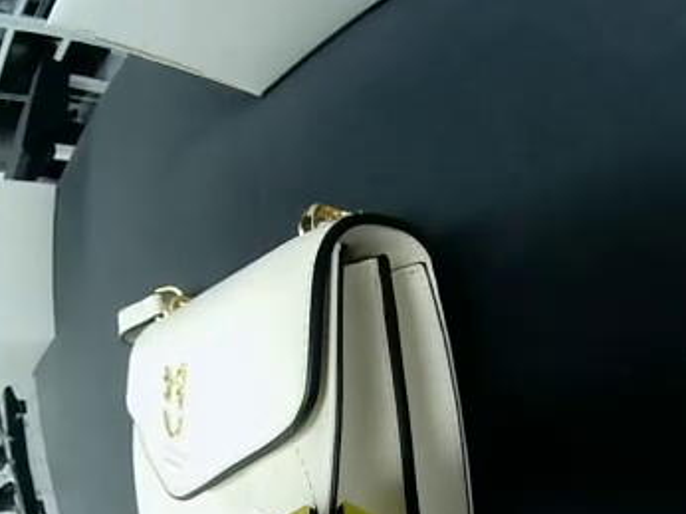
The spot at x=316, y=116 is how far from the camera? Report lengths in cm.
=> ~22.6 centimeters
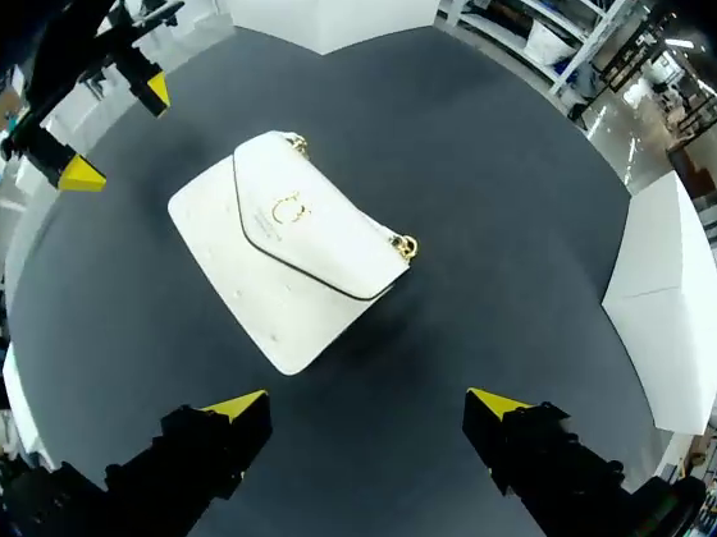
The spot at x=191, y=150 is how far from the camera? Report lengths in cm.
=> ~29.8 centimeters
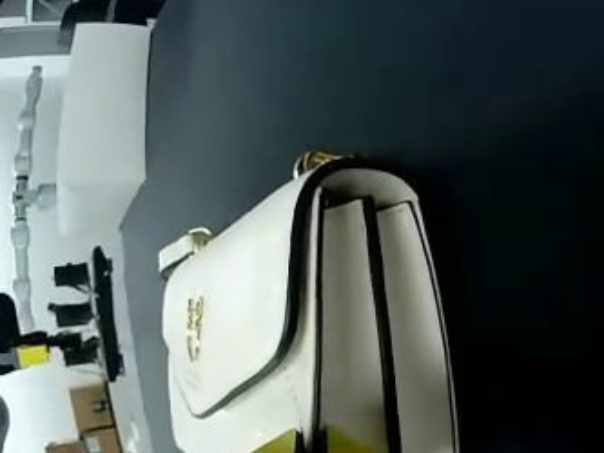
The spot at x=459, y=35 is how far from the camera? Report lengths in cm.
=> ~12.7 centimeters
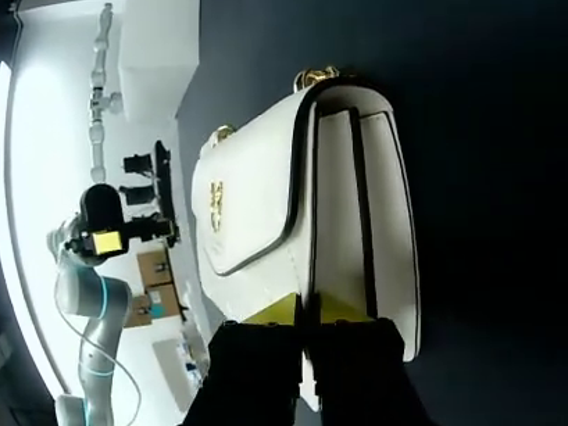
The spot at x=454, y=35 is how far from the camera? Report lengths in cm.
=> ~8.3 centimeters
